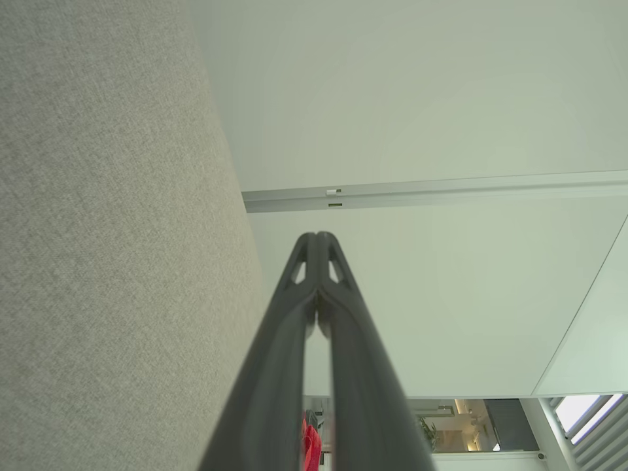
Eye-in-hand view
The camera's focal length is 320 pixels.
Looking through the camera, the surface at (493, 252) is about 87 centimetres away.
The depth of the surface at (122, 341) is 20 centimetres.
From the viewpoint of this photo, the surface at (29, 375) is 14 centimetres away.
